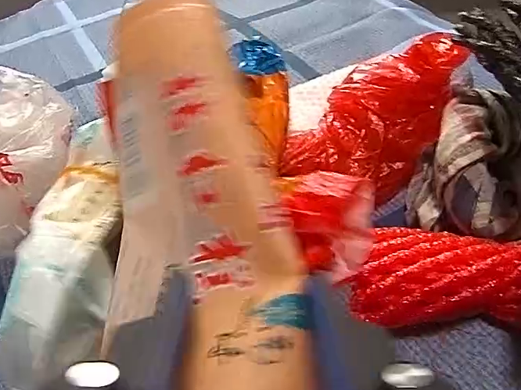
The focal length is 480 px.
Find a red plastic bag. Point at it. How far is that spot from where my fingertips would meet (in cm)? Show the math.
Where the fingertips would meet: pixel (245, 292), depth ≈ 13.1 cm
Red plastic bag: pixel (382, 116), depth ≈ 20.2 cm
Forward = object depth − fingertip depth = 20.2 − 13.1 = 7.1 cm
Right of the fingertips ≈ 5.9 cm
Down from the fingertips ≈ -5.6 cm
Total distance = √(forward² + right² + down²) = √(7.1² + 5.9² + (-5.6)²) = 10.8 cm
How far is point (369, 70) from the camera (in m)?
0.21
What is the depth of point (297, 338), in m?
0.10
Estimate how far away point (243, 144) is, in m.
0.14
